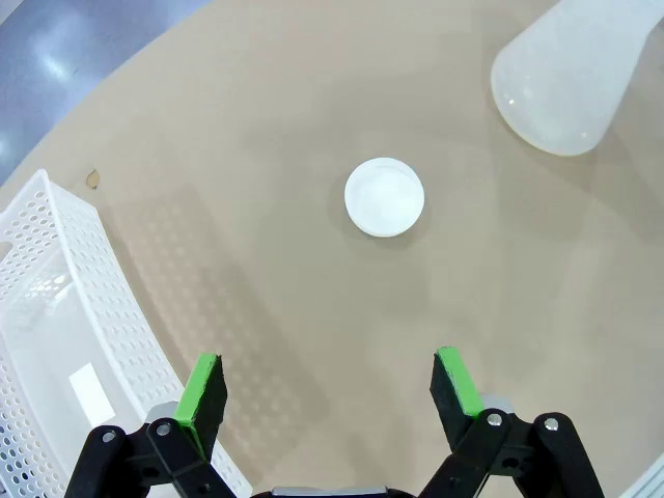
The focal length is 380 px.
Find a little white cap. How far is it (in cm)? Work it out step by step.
Position in the image: (383, 196)
Endpoints: (344, 197), (423, 197)
Size in pixels = 423 − 344 = 79 px
Real size ≈ 5.4 cm
Distance = focal length × real size / size in pixels = 380 × 5.4 / 79 = 26.0 cm
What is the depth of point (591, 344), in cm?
22.6
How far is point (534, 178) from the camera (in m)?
0.246
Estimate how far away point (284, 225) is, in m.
0.259
